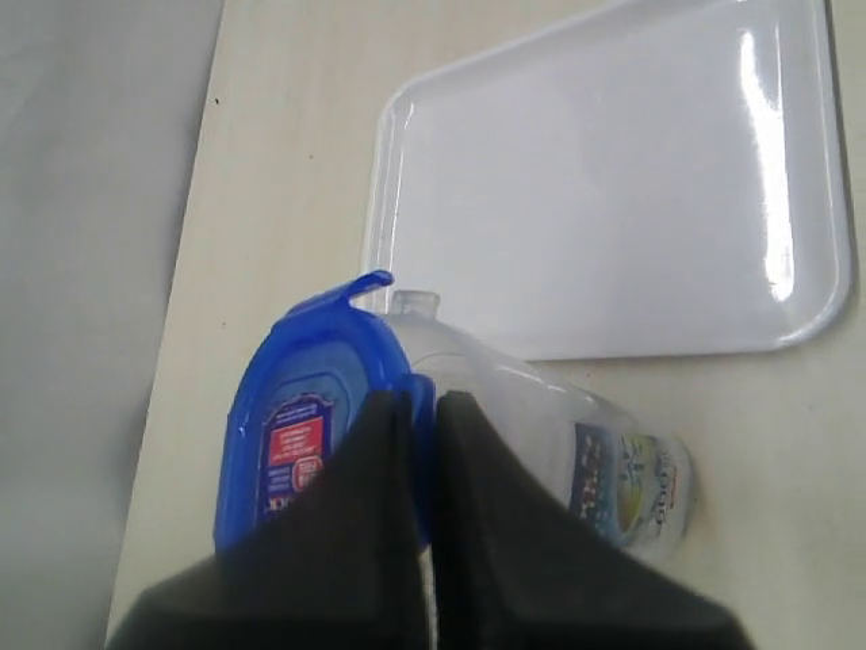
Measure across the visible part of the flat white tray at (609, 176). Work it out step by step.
Physical size: about 26.5 cm
Edge pixels: (372, 188), (844, 171)
Size in the image = sqrt((844 - 372)^2 + (188 - 171)^2) = 472 px
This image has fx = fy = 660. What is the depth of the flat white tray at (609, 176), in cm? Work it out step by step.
Depth = focal length * physical size / size in the image = 660 * 26.5 / 472 = 37.1 cm
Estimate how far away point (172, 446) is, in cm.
52.7
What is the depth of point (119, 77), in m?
0.576
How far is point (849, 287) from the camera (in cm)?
26.0
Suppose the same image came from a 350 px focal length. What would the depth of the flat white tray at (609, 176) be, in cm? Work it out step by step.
Depth = focal length * physical size / size in the image = 350 * 26.5 / 472 = 19.7 cm
